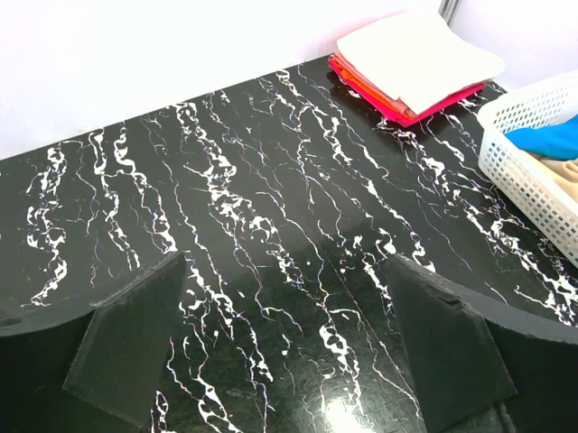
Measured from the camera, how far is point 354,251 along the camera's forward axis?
0.51 metres

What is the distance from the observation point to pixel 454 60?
2.167 ft

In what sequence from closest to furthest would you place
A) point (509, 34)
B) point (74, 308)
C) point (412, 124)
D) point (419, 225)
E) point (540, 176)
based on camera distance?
point (74, 308)
point (540, 176)
point (419, 225)
point (412, 124)
point (509, 34)

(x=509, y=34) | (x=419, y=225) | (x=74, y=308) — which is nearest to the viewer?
(x=74, y=308)

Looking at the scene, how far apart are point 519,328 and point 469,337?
1.2 centimetres

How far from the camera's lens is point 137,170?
0.58m

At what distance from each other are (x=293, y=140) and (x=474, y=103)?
37.0 cm

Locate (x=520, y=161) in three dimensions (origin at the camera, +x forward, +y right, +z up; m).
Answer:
(0.466, 0.308, 0.077)

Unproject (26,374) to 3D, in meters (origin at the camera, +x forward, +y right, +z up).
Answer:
(0.060, -0.046, -0.027)

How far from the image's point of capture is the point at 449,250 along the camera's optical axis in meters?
0.51

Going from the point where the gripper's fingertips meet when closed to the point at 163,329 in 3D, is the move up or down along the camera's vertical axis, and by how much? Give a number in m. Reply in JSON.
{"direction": "down", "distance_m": 0.020}

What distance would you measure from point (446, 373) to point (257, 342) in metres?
0.37

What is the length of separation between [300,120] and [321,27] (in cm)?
21.3

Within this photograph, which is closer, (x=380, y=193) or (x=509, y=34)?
(x=380, y=193)

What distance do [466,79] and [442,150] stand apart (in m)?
0.14

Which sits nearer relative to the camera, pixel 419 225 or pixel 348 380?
pixel 348 380

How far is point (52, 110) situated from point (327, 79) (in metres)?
0.50

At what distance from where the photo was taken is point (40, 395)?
6.4 cm

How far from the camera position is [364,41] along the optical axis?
0.68m

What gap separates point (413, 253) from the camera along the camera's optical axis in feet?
1.67

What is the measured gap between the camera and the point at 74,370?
73mm

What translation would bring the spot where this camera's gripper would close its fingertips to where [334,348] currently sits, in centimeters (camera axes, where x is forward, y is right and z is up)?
(28.7, 5.7, -14.1)

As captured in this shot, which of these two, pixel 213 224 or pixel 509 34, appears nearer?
pixel 213 224

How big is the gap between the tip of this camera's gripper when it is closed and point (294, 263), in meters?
0.35

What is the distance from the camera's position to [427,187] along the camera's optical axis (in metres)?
0.57

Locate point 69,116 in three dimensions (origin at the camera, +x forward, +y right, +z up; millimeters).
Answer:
(597, -379, 177)

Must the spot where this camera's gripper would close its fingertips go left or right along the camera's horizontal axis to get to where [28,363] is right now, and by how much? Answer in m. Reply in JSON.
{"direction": "left", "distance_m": 0.044}
